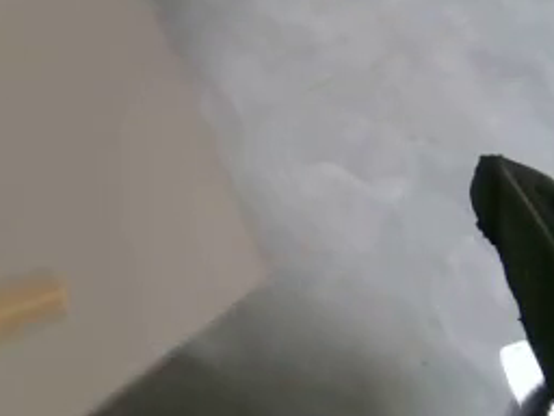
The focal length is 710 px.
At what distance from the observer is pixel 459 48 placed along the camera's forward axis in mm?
739

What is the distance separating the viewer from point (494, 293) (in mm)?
755

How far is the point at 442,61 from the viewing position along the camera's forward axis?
74.1 cm

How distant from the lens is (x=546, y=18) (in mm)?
728

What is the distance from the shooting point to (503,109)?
737 mm

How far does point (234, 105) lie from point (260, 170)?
0.076m

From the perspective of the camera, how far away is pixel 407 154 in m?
0.749

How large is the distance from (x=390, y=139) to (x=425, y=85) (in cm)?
6.3

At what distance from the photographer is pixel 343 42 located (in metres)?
0.752

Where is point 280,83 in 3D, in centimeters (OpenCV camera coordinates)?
(0.2, -13.3, 76.2)

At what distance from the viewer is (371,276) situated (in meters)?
0.762

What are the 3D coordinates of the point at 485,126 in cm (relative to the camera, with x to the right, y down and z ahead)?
(20.2, -8.1, 73.9)

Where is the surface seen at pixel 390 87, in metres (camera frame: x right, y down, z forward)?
(0.113, -0.123, 0.749)

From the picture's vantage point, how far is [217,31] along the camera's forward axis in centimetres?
76.7
